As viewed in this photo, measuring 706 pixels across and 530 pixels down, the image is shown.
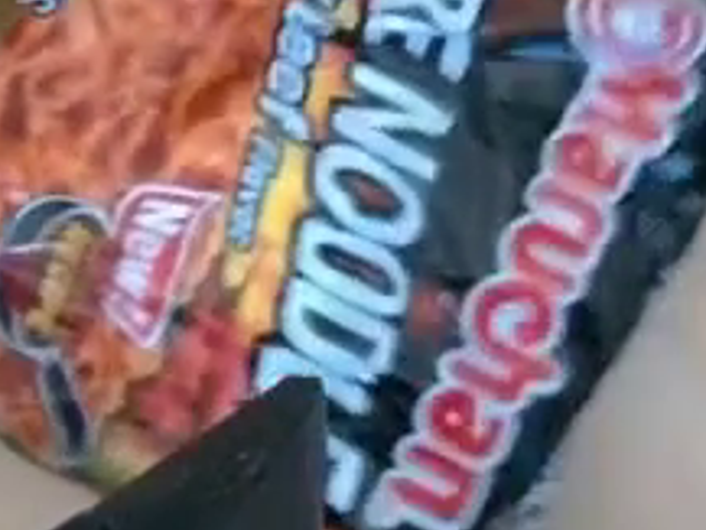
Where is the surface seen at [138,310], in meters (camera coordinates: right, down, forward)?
(-0.031, 0.007, 0.160)

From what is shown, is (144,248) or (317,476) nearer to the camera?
(317,476)

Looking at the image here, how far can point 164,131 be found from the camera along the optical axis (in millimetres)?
165

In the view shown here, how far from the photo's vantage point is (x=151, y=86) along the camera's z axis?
167 mm

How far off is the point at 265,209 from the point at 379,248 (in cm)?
1.8

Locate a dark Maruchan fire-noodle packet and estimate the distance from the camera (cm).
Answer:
(362, 229), 15.9 cm

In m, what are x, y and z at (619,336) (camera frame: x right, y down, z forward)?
(0.041, 0.011, 0.158)

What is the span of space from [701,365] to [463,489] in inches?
2.12

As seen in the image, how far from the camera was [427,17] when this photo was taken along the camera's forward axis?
16.6 centimetres

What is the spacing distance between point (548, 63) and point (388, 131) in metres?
0.03

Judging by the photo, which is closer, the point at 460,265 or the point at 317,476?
the point at 317,476

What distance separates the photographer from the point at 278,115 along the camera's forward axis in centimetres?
16.4

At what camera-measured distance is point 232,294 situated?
15.9 centimetres

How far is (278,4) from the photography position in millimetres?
168

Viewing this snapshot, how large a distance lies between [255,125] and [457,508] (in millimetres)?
64

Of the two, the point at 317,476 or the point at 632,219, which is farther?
the point at 632,219

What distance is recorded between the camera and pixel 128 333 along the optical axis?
16.0 centimetres

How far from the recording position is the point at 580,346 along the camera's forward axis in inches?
6.04
